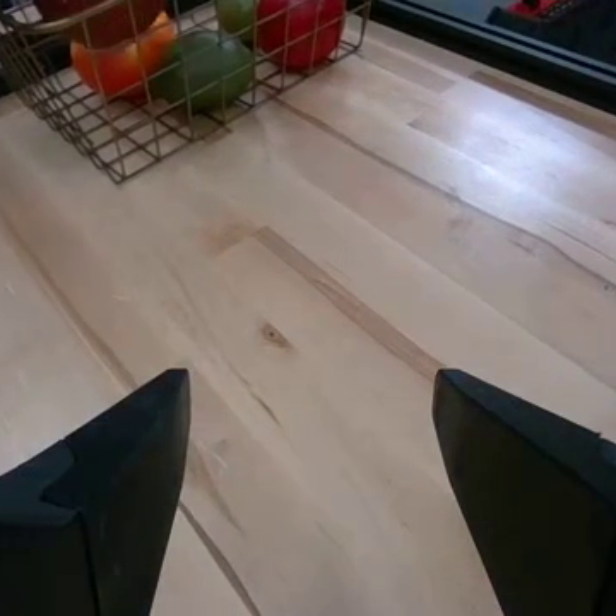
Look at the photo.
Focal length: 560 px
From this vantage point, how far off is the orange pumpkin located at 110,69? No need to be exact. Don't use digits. sixteen inches
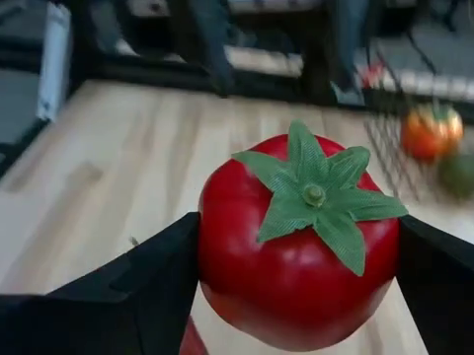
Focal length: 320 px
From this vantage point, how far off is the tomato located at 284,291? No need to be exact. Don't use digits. three inches
